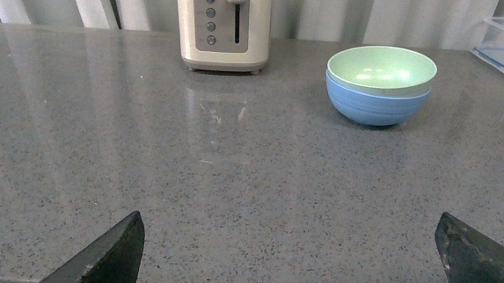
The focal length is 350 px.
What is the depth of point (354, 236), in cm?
29.3
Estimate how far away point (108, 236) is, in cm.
8.5
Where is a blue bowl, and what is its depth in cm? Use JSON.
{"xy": [364, 108], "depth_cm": 42.3}
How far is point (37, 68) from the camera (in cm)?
60.9
